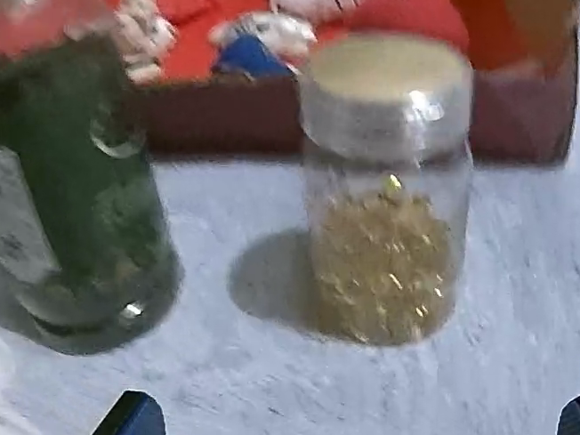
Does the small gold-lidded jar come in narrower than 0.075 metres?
Yes

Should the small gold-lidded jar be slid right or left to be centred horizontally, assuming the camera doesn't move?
left

